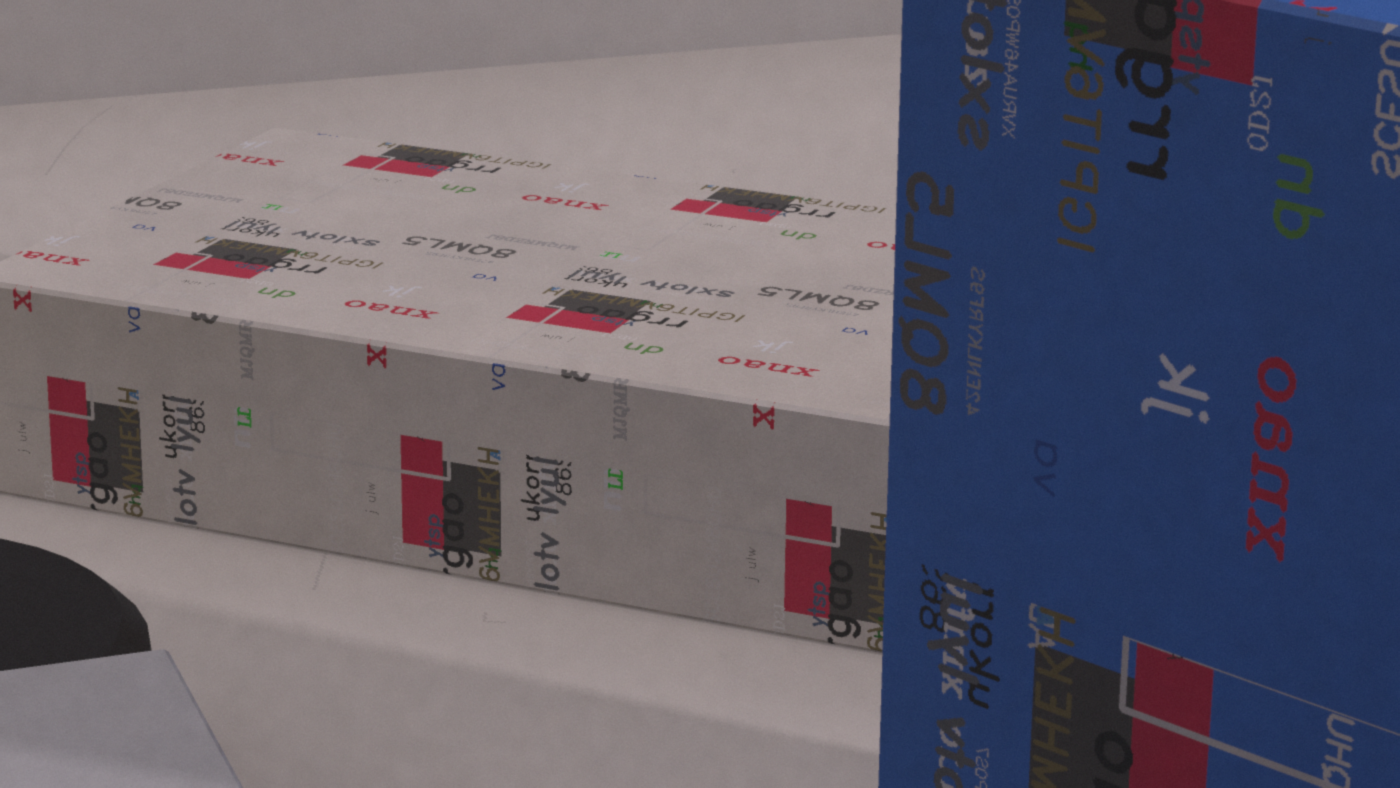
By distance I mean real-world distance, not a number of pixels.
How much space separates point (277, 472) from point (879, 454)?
11.7 centimetres

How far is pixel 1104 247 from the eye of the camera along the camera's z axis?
1.123 feet

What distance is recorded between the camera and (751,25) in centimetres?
97.4

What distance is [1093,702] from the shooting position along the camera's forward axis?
358 millimetres

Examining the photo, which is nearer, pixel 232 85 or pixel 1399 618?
pixel 1399 618

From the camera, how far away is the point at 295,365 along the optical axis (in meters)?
0.61

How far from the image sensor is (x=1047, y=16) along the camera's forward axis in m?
0.34

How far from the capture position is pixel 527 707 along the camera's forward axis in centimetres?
56.6

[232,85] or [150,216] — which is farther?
[232,85]

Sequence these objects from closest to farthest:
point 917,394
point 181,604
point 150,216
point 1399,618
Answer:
point 1399,618 < point 917,394 < point 181,604 < point 150,216

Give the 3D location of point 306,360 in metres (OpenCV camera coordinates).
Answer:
(-0.070, -0.006, 0.614)

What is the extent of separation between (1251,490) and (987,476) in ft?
0.11

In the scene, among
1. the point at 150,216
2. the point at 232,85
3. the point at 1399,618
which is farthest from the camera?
the point at 232,85

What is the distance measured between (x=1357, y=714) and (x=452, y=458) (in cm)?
29.4

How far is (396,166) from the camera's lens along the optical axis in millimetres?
710

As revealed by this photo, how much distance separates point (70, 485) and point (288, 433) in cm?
5.0

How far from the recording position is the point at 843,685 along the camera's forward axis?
575 mm

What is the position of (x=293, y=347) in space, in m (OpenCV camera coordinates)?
(-0.072, -0.008, 0.614)

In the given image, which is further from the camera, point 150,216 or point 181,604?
point 150,216

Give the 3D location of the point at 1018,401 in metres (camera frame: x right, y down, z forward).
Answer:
(0.033, 0.001, 0.355)

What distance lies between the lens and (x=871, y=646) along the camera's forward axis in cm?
58.7

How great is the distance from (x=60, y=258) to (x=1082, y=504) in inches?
13.35
